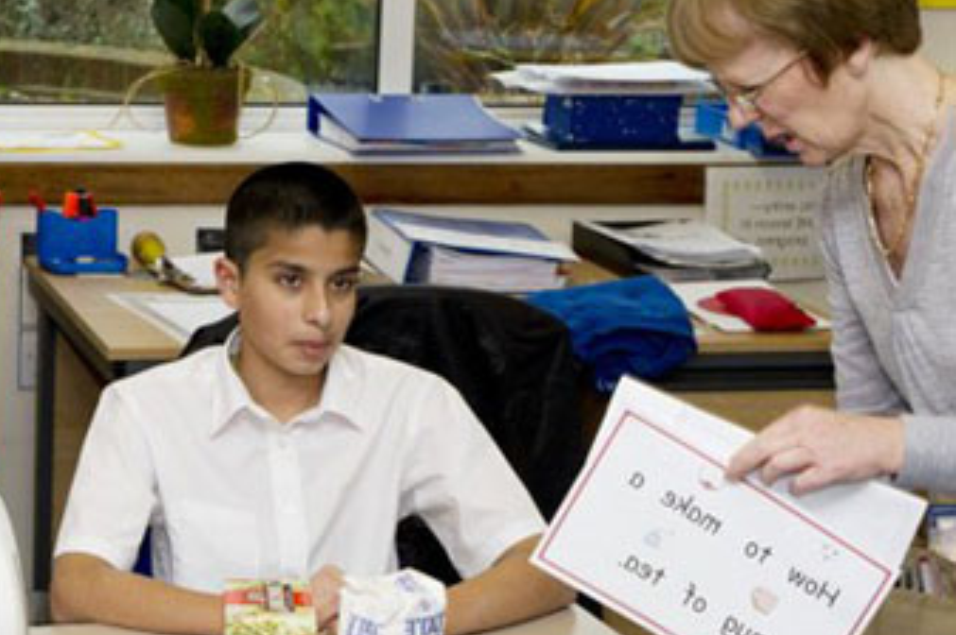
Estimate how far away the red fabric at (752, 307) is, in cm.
348.8
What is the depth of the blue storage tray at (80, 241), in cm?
361.7
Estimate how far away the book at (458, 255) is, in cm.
350.8
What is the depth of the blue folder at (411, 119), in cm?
386.1
